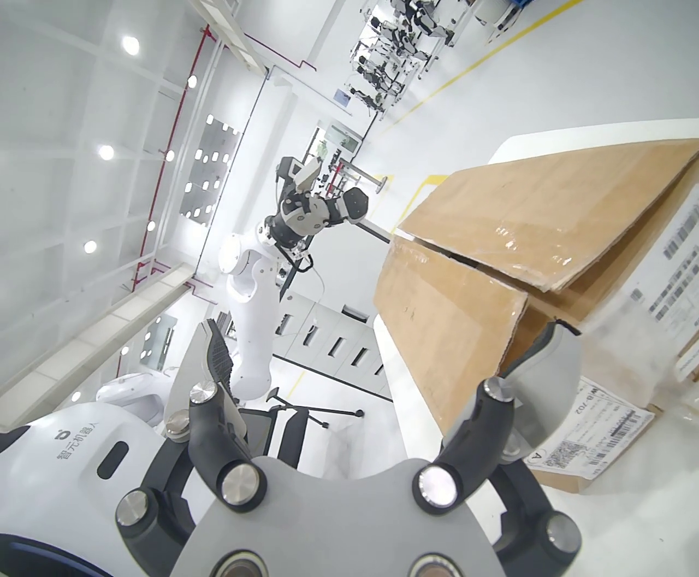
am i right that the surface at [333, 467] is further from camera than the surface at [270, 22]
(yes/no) No
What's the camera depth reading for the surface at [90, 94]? Depth: 2.89 m.
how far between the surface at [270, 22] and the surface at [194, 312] 5.44 m
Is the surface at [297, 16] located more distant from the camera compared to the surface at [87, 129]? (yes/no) Yes
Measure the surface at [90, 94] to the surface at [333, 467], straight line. ~4.84 m
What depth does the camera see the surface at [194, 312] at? It's about 5.61 m away.
